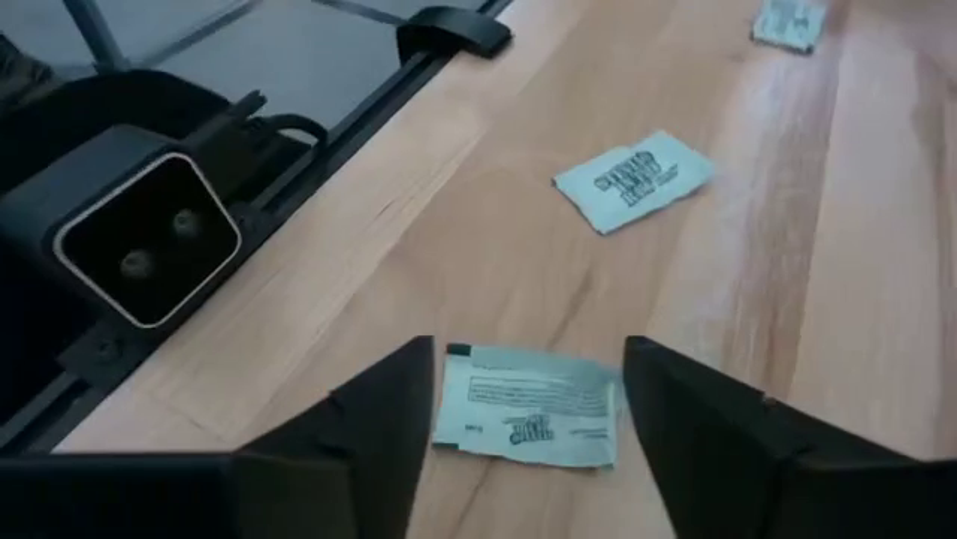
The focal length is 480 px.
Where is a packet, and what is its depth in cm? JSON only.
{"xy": [527, 404], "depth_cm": 14.2}
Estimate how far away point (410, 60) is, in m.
0.252
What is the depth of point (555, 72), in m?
0.244
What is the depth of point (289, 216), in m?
0.185
